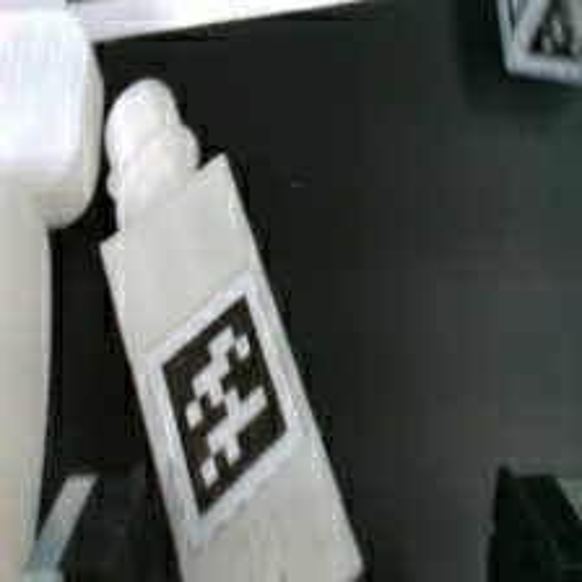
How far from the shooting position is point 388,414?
0.117 meters

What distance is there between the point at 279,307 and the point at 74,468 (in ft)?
0.197

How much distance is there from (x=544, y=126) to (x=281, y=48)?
0.307ft

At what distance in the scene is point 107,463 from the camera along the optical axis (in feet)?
0.358

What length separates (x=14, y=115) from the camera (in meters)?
0.105

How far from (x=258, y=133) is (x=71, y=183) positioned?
0.056 m

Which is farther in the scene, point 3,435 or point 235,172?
point 235,172

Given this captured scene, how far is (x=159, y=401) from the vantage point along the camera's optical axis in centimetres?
8.4

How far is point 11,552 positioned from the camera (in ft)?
0.300

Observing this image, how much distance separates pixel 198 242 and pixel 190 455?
0.027m

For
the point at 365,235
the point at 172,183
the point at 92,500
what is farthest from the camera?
the point at 365,235

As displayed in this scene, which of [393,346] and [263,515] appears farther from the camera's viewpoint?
[393,346]

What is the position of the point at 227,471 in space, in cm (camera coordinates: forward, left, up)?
(8.2, 1.3, -2.1)

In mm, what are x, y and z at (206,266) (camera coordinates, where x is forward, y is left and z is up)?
(91, 20, 2)

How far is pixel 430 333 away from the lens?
0.124 m

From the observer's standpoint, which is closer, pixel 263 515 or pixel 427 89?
pixel 263 515

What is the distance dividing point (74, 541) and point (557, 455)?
12.2cm

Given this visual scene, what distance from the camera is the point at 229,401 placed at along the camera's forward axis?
0.278ft

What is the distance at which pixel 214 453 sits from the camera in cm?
8.2

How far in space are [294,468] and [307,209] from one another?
60 mm

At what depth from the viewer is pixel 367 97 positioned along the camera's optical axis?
0.143 m

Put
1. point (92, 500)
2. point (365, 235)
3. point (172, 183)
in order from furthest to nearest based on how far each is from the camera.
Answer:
point (365, 235) → point (172, 183) → point (92, 500)

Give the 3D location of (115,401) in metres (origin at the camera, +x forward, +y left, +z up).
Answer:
(0.113, 0.049, -0.018)
